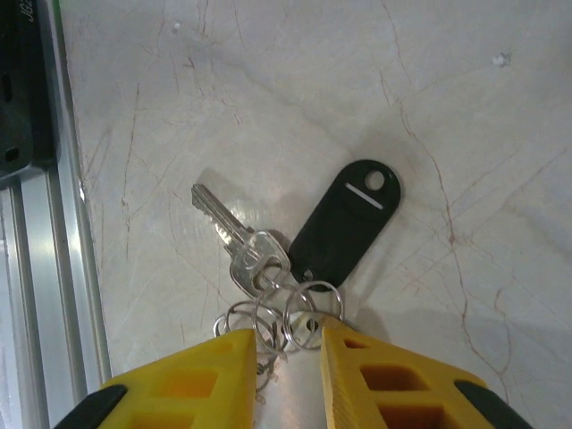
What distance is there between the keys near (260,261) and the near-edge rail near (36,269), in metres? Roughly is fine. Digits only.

0.13

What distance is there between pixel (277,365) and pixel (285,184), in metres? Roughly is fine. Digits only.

0.07

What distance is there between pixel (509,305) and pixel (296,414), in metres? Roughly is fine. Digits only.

0.08

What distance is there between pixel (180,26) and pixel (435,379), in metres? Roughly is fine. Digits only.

0.15

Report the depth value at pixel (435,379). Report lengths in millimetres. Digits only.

64

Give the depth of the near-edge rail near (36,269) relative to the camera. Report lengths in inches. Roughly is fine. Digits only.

7

